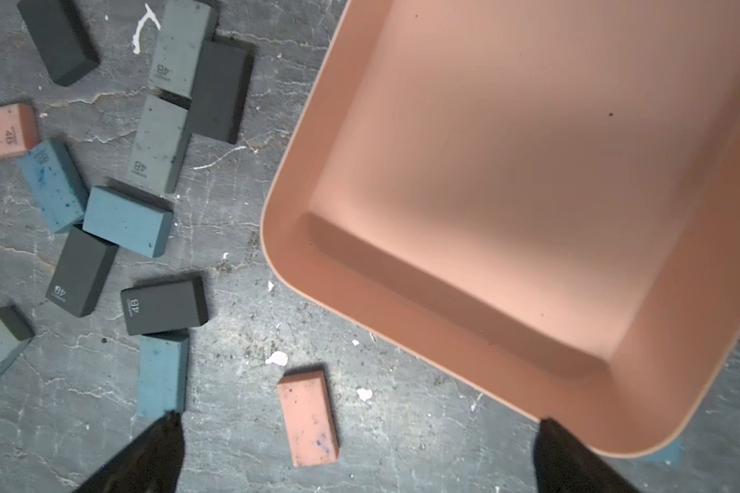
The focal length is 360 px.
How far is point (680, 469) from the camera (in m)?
0.18
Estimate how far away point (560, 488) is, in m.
0.08
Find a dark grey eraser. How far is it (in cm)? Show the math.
Position in the image: (47, 9)
Edges: (34, 44), (82, 22)
Size in pixels = sqrt((82 - 34)^2 + (44 - 22)^2) = 53 px
Physical size ≈ 2.8 cm
Depth = focal length * physical size / size in pixels = 360 * 2.8 / 53 = 19.0 cm
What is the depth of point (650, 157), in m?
0.17
